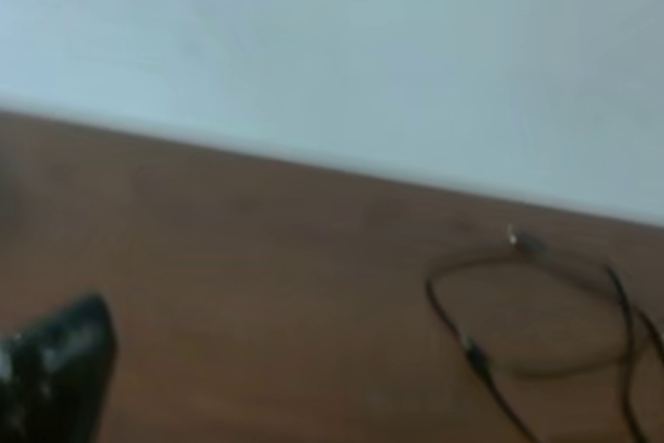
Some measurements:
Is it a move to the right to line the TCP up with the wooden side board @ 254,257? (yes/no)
no
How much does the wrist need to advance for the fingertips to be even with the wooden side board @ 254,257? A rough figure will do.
About 337 mm, forward only.
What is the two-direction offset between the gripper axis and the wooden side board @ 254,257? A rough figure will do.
Shift 115 mm left and 227 mm down.
